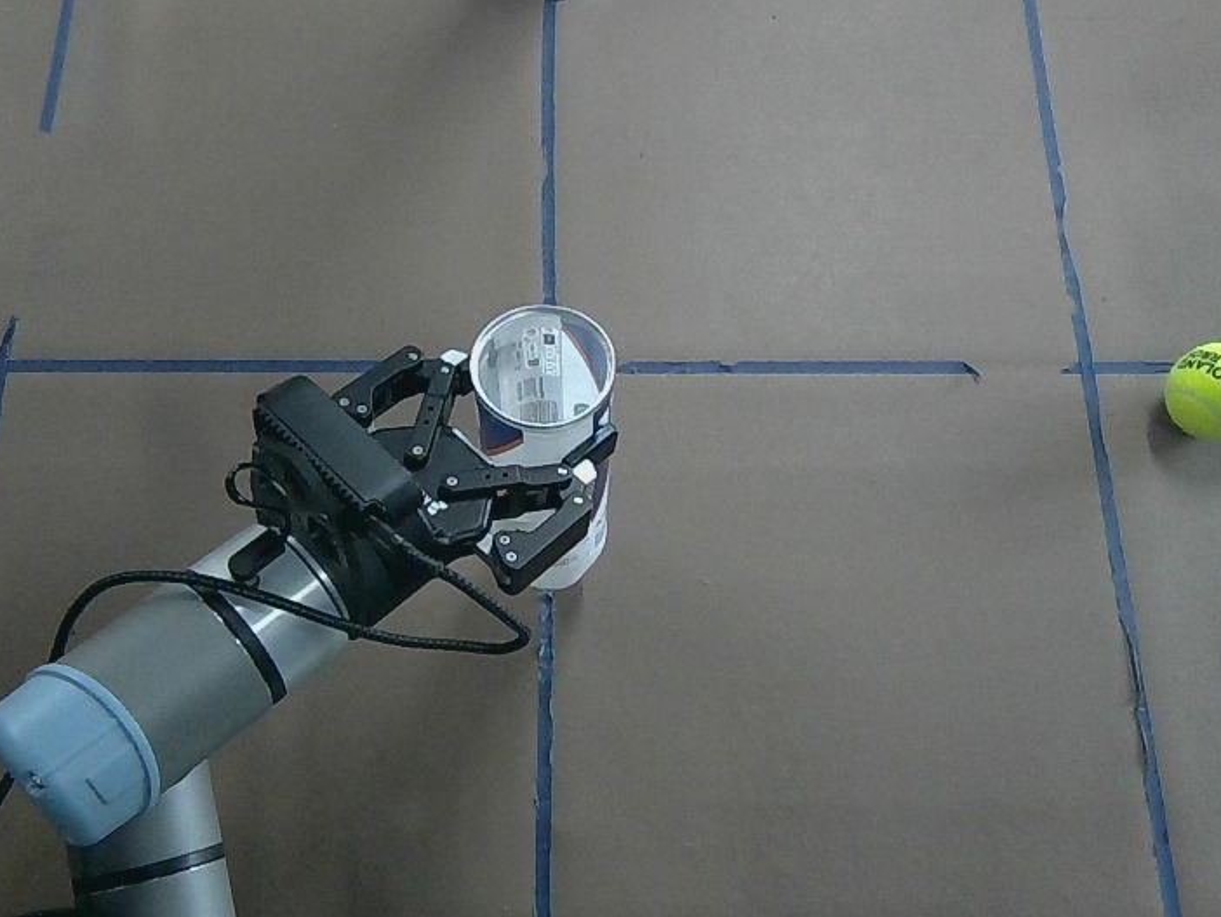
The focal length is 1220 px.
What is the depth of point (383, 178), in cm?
95.3
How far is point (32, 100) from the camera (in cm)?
97.7
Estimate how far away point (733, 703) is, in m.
0.811
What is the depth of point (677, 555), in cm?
84.8
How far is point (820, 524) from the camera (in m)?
0.856
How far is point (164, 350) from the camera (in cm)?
89.8
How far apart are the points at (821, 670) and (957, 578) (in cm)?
11.9
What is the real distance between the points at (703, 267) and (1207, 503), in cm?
40.0
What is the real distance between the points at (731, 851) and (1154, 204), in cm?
60.2
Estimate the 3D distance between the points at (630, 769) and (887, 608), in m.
0.209
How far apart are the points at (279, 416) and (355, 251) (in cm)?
43.5
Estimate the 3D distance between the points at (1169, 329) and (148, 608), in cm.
75.3
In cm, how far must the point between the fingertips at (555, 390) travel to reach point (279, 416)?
18.5
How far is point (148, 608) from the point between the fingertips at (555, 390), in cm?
24.5
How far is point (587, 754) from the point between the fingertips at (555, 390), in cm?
25.9
